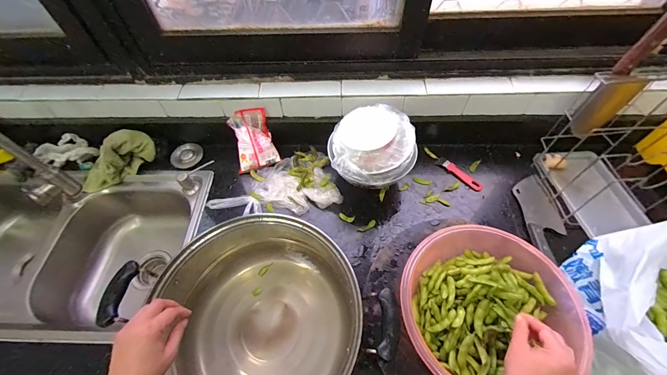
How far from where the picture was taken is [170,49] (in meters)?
0.705

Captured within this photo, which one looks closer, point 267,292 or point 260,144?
point 267,292

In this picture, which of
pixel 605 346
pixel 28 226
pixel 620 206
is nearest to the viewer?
pixel 605 346

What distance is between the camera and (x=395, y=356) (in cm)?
49.2

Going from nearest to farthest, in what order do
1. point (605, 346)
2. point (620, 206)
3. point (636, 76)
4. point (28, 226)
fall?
point (605, 346) < point (636, 76) < point (620, 206) < point (28, 226)

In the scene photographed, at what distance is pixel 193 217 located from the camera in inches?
27.95

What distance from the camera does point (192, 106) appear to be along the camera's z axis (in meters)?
0.746

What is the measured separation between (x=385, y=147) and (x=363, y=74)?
0.763 feet

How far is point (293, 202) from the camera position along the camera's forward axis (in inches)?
27.95

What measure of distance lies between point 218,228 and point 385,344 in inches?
12.70

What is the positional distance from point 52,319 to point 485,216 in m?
0.987

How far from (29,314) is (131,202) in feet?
1.033

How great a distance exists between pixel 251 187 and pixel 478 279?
0.557m

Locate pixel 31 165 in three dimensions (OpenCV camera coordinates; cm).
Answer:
(-84.0, -6.3, 80.9)

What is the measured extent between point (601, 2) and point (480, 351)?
33.83 inches

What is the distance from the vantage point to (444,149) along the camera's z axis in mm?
825

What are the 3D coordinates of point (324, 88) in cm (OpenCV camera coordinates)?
(-2.2, -24.4, 72.3)

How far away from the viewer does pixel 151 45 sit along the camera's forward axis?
697 mm

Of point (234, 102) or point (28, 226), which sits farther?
point (28, 226)

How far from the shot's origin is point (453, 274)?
0.518m

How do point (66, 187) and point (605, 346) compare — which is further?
point (66, 187)

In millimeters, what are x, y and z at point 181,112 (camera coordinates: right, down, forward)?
(-392, -193, 753)

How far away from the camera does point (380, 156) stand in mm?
607
